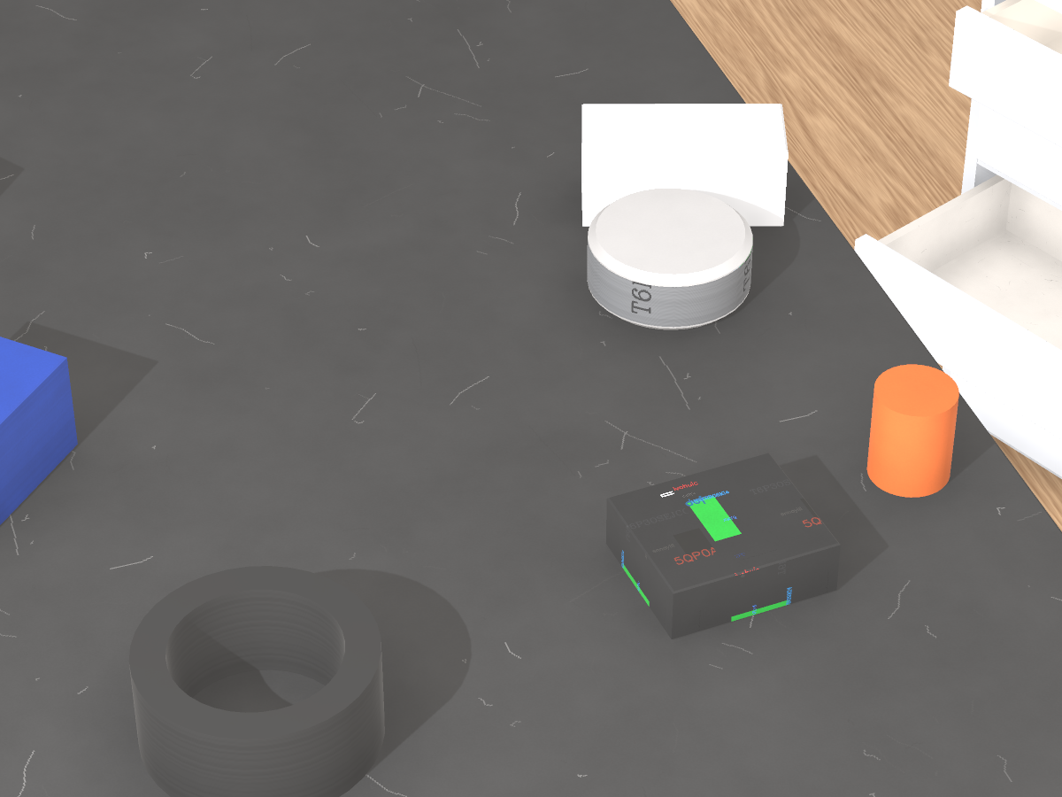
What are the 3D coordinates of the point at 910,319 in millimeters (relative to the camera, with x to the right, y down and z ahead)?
(291, -61, 2261)

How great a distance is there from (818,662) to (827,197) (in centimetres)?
148.1

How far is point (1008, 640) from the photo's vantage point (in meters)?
1.32

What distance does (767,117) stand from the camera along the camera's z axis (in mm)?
1569

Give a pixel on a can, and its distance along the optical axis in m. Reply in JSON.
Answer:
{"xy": [669, 259], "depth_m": 1.492}

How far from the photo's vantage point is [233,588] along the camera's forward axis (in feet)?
4.19

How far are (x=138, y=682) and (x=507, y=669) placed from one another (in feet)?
0.56

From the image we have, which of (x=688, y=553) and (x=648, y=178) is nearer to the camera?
(x=688, y=553)

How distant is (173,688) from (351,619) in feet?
0.28

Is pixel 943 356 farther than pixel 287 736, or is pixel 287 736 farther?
pixel 943 356

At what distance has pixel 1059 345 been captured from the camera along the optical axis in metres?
2.27

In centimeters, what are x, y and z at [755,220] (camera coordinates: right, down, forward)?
(12.0, -9.5, 157.1)

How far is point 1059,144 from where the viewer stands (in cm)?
219.1

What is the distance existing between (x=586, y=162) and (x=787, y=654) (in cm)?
34.5

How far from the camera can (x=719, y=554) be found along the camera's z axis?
132.4 centimetres

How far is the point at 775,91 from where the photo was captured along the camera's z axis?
2.90m

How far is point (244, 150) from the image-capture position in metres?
1.63

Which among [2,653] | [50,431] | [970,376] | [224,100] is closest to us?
[2,653]
